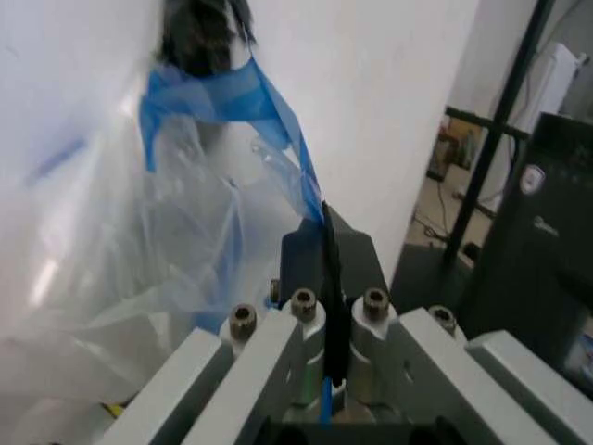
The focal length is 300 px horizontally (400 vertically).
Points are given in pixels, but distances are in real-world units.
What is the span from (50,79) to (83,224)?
94mm

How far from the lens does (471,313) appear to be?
0.687 meters

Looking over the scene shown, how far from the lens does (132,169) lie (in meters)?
0.242

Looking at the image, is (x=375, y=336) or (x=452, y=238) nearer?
(x=375, y=336)

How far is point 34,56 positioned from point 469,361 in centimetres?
30.5

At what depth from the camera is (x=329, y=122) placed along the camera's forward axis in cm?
42.5

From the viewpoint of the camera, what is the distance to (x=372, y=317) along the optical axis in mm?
86

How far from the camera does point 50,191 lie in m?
0.219

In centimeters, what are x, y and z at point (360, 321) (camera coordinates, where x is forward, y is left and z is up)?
(8.5, -1.9, -2.1)

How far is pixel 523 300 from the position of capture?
60.6 cm

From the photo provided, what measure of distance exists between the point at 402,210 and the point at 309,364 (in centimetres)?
58.9

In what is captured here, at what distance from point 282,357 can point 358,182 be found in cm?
45.7

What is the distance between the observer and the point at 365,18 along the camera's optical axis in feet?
1.312

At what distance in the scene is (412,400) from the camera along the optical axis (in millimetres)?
73

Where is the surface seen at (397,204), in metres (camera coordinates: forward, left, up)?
(0.610, -0.206, 0.028)

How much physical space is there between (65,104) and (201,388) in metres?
0.262

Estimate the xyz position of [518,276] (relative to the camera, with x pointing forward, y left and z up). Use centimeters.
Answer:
(60.9, -45.3, -8.2)

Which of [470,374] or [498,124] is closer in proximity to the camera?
[470,374]

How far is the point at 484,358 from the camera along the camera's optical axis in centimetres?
6.9

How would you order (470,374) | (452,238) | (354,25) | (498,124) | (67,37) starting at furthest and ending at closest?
1. (452,238)
2. (498,124)
3. (354,25)
4. (67,37)
5. (470,374)

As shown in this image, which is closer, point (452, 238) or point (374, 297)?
point (374, 297)

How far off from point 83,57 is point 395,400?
28.9 cm

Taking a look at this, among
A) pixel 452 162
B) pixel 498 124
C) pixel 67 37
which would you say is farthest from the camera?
pixel 452 162
